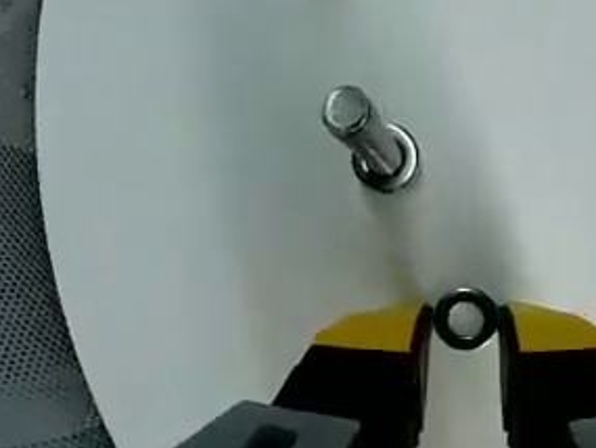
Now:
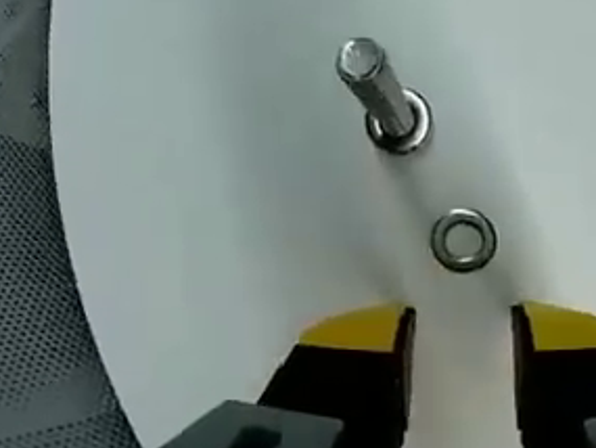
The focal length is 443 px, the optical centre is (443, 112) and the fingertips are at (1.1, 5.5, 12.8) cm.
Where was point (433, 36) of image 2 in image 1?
[425, 68]
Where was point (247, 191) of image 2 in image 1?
[230, 217]
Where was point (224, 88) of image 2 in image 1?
[209, 110]
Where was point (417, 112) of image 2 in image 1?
[405, 150]
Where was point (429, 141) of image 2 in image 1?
[418, 176]
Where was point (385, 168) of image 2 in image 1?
[371, 205]
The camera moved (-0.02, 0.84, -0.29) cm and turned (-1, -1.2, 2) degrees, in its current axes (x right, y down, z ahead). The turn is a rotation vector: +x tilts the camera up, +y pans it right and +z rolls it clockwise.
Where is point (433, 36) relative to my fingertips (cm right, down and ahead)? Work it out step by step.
Match in image 1: (425, 68)
Lens distortion: small
Corrected for the turn = (425, 68) rotated by (1, 1.2, -2) degrees = (433, 61)
Parallax in y = 61 − 36 = 25 px
Pixels from centre = 61 − 112 = -51 px
Depth = (focal length × move down − pixels from centre × move ahead) / parallax = (443 × 0.84 − (-51) × (-0.29)) / 25 = (372.12 − 14.79) / 25 = 357.33 / 25 = 14.3 cm
Right of the camera = (x − centre x) × depth / focal length = (433 − 443) × 14.3 / 443 = -0.3 cm
Down from the camera = (y − centre y) × depth / focal length = (36 − 112) × 14.3 / 443 = -2.5 cm
Offset = (right, down, depth) − fingertips = (-0.3, -2.5, 14.3) − (1.1, 5.5, 12.8) = (-1.4, -8.0, 1.5) cm
Between the fingers? no
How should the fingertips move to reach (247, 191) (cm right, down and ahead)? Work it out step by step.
Match in image 1: (230, 217)
Lens distortion: too large to triangulate
Estimated depth ≈ 13.7 cm
Right of the camera ≈ -6.6 cm
Down from the camera ≈ 2.7 cm
Offset = (right, down, depth) − fingertips = (-6.6, 2.7, 13.7) − (1.1, 5.5, 12.8) = (-7.7, -2.8, 0.9) cm
Between the fingers? no
